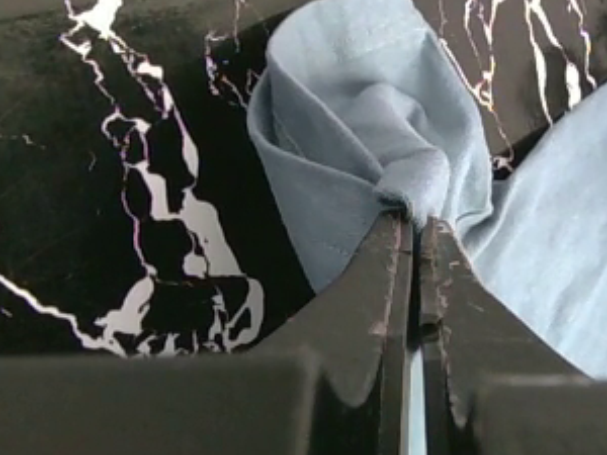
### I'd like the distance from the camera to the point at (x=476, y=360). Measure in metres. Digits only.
0.080

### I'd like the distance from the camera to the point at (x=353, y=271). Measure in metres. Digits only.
0.112

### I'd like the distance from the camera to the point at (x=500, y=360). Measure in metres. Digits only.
0.081

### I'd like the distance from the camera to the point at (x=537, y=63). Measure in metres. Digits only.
0.358

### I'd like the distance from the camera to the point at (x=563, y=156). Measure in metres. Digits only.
0.361

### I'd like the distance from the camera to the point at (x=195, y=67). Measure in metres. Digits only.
0.247

